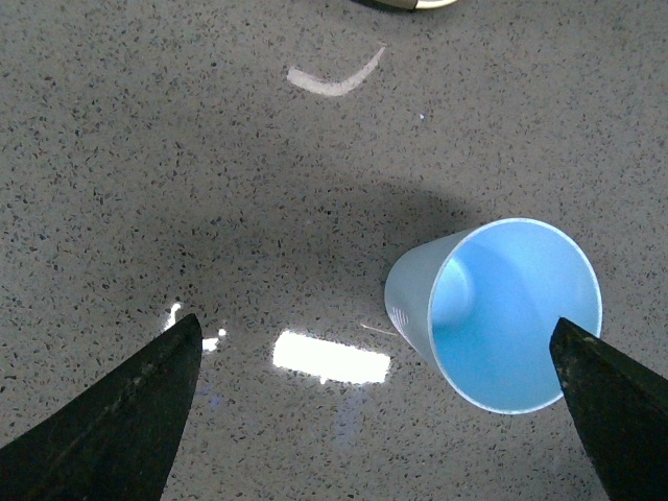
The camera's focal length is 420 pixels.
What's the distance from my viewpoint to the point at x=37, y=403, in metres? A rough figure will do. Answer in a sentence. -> Looking through the camera, the point at x=37, y=403 is about 0.20 m away.
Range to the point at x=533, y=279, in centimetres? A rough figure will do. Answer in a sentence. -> From the lens, the point at x=533, y=279 is about 19 cm away.
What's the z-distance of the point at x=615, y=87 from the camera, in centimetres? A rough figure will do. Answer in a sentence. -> Seen from the camera, the point at x=615, y=87 lies at a depth of 27 cm.
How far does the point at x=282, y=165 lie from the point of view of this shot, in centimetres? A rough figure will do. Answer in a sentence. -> From where the picture was taken, the point at x=282, y=165 is about 22 cm away.
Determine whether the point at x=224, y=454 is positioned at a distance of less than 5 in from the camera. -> Nope.
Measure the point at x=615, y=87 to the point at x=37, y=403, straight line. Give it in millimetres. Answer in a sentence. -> Measured in 3D, the distance from the point at x=615, y=87 to the point at x=37, y=403 is 379 mm.
